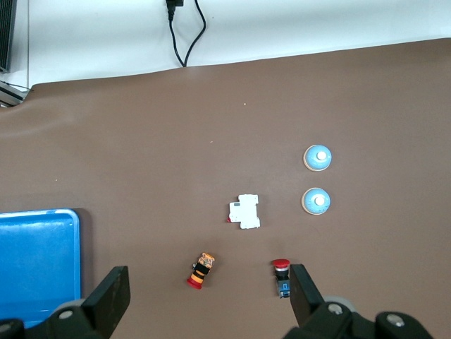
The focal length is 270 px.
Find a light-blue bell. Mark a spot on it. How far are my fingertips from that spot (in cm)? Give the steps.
Where the fingertips would meet: at (209, 270), depth ~ 16.4 cm
Light-blue bell: at (317, 155), depth ~ 64.9 cm
Forward = object depth - fingertip depth = 64.9 - 16.4 = 48.5 cm
Right of the fingertips ~ 22.6 cm
Down from the fingertips ~ -9.5 cm
Total distance = sqrt(forward**2 + right**2 + down**2) = sqrt(48.5**2 + 22.6**2 + (-9.5)**2) = 54.3 cm
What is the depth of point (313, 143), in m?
0.672
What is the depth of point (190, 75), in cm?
70.3
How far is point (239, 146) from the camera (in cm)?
67.8
